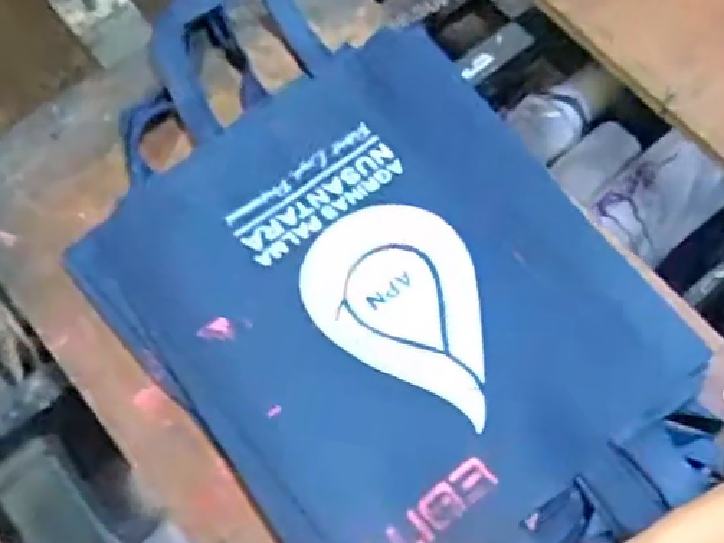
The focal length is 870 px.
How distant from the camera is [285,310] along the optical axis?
2.307ft

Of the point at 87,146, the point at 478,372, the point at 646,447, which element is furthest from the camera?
the point at 87,146

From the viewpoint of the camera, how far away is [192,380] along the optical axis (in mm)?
690

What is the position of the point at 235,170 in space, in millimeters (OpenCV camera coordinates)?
(-99, -80, 757)

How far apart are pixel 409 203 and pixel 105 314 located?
0.826ft

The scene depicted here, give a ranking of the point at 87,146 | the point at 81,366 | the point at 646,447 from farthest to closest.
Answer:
the point at 87,146 → the point at 81,366 → the point at 646,447

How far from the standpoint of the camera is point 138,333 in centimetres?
71.6

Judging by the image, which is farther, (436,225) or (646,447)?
(436,225)

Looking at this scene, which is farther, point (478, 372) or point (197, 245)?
point (197, 245)

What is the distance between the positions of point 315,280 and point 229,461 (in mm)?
152

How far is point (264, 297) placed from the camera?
27.91 inches

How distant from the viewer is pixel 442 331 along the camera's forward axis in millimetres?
673

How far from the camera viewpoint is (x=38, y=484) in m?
0.814

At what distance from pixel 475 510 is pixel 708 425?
7.03 inches

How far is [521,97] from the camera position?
1.536m

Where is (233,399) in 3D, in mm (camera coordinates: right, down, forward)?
(-92, 98, 678)

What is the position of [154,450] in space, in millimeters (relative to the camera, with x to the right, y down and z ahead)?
(-153, 137, 695)

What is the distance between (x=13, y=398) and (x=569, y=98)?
1069mm

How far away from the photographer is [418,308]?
68.1 cm

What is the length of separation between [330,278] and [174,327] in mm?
123

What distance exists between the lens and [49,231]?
781 mm

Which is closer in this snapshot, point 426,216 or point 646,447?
point 646,447

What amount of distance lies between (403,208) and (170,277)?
19.0 centimetres
